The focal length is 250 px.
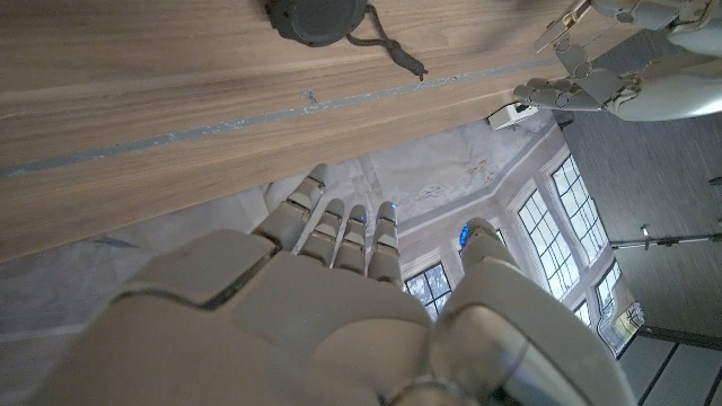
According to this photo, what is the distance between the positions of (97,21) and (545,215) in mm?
1008

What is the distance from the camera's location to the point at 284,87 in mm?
249

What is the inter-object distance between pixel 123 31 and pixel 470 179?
746 millimetres

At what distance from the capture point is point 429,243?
0.630 meters

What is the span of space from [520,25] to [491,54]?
0.051 m

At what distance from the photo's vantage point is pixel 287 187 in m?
0.541

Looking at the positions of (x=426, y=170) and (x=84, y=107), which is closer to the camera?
(x=84, y=107)

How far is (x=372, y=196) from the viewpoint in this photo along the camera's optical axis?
1.992 feet

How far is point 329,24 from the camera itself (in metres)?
0.175

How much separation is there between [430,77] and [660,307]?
92.20 inches

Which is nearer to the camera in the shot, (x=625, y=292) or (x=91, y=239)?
(x=91, y=239)

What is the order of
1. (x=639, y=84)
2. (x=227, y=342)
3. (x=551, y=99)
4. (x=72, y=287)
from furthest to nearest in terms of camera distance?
(x=72, y=287) > (x=551, y=99) > (x=639, y=84) > (x=227, y=342)

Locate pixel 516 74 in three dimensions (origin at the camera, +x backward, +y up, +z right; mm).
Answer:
(-524, 263, 314)

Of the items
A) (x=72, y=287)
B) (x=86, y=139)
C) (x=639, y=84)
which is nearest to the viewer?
(x=86, y=139)

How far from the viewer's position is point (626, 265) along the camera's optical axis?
1678mm

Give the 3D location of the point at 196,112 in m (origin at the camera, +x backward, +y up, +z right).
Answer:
(-0.232, 0.085, -0.156)

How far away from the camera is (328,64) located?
245mm

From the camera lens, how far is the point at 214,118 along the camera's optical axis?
0.252m

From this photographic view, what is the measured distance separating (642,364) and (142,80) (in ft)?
8.200

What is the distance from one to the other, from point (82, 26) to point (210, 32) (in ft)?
0.198

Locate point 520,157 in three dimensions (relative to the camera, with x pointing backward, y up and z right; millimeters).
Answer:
(-849, 169, 523)

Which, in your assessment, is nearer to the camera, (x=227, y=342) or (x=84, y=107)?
(x=227, y=342)

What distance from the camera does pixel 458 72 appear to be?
15.40 inches
